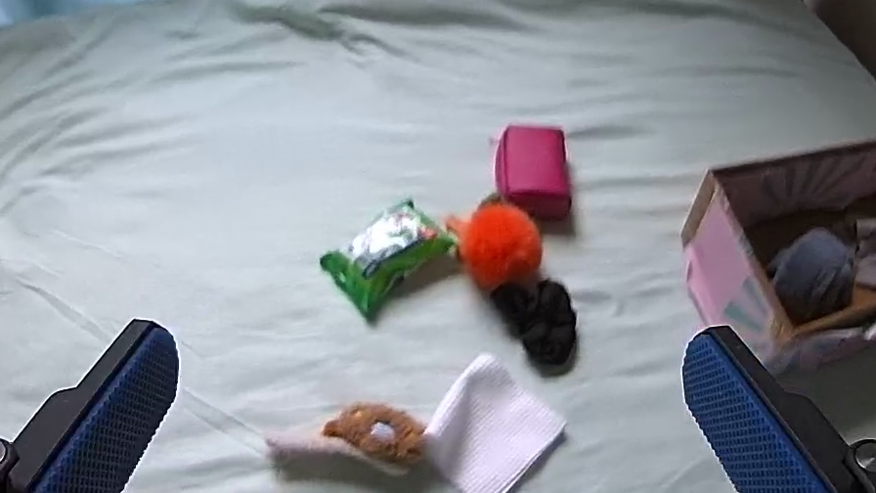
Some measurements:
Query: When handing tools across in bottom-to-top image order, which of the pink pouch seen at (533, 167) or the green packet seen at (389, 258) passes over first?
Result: The green packet
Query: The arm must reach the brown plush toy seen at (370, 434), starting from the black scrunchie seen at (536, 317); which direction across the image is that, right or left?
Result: Left
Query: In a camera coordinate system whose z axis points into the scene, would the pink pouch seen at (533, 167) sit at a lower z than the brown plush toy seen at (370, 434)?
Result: No
